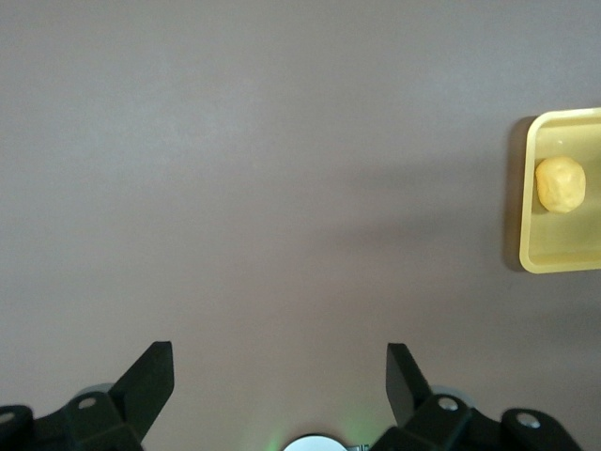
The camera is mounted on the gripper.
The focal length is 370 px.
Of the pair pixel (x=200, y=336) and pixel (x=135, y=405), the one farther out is pixel (x=200, y=336).
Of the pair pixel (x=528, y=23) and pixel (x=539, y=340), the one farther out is pixel (x=539, y=340).
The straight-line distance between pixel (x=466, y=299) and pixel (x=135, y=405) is 0.620 m.
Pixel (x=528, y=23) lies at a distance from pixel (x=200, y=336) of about 0.732 m.
